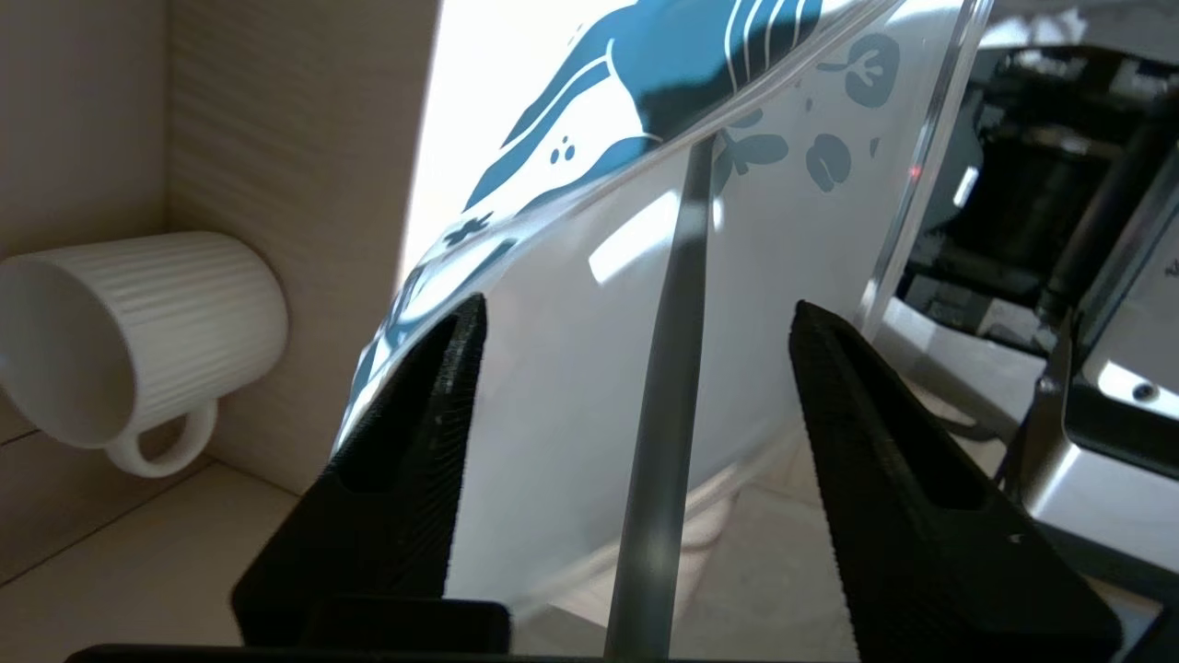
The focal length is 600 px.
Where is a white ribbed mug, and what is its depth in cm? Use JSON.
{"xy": [129, 332], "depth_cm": 24.8}
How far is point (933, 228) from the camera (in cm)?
71.4
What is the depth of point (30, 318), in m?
0.272
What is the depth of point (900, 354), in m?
0.731
